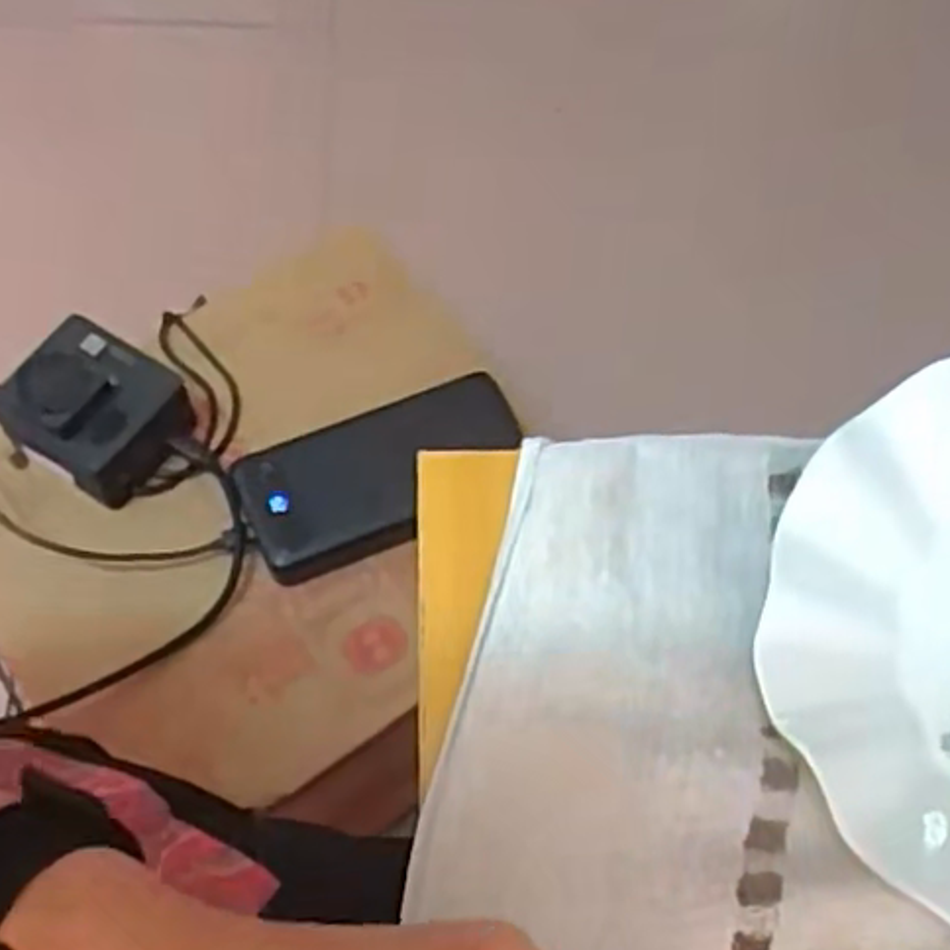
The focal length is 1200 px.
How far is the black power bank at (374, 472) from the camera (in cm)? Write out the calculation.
Endpoints: (247, 529), (517, 420)
True span: about 15.9 cm
Apparent span = sqrt((517 - 247)^2 + (529 - 420)^2) = 291 px
Depth = focal length * true span / apparent span = 1200 * 15.9 / 291 = 65.6 cm
